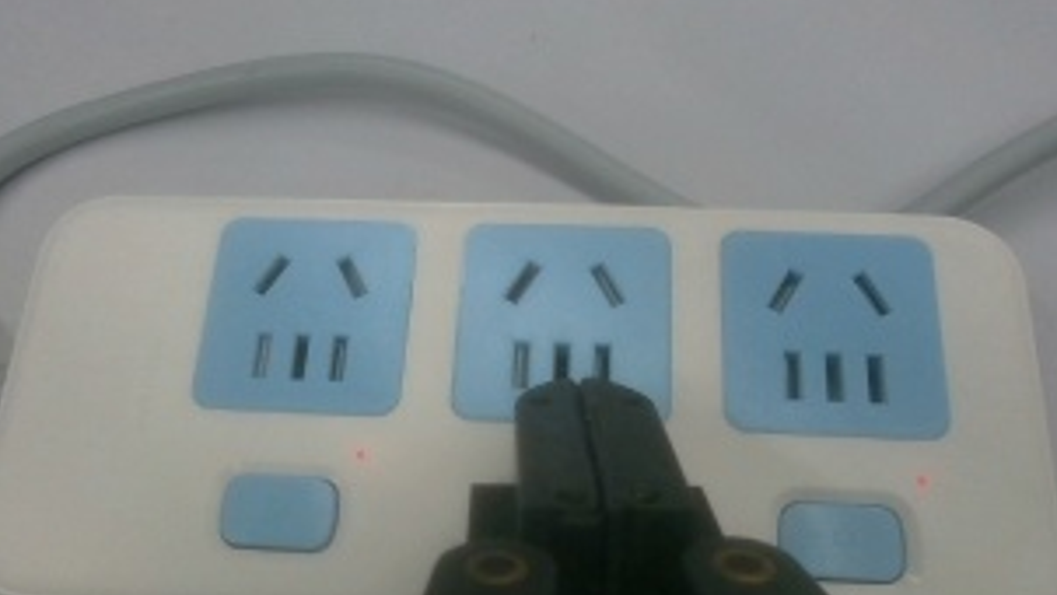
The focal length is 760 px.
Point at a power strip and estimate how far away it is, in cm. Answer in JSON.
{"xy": [120, 498], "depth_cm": 11.8}
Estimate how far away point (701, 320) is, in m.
0.121
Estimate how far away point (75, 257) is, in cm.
13.2
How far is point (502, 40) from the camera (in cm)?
17.6
